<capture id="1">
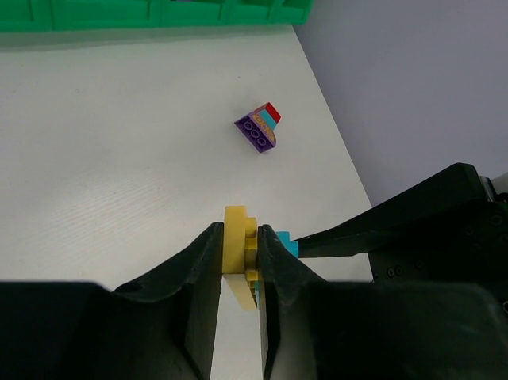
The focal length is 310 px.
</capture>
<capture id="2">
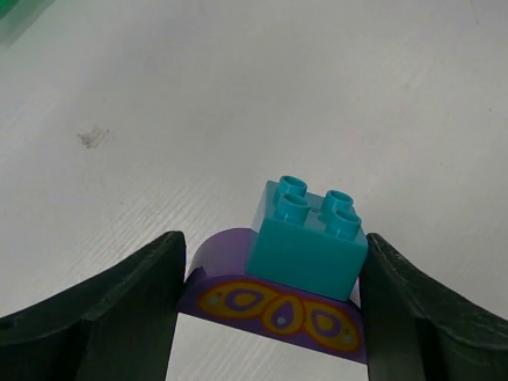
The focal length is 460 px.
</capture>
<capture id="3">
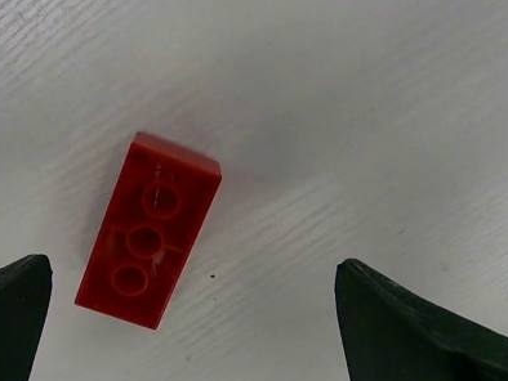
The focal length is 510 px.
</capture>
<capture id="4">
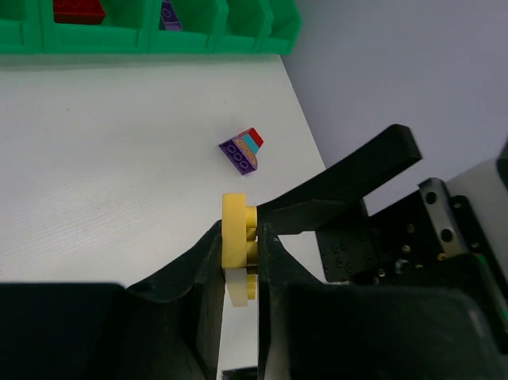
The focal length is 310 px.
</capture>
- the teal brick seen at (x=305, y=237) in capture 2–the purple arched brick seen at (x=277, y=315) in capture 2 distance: 26 millimetres
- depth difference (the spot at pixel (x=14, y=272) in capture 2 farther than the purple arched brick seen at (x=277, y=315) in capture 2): 156 millimetres
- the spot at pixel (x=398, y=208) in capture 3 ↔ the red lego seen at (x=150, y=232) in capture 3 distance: 96 millimetres
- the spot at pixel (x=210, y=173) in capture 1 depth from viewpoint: 405 millimetres
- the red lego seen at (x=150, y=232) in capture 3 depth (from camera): 171 millimetres
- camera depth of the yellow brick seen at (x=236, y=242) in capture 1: 137 millimetres
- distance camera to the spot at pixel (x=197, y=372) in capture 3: 214 millimetres
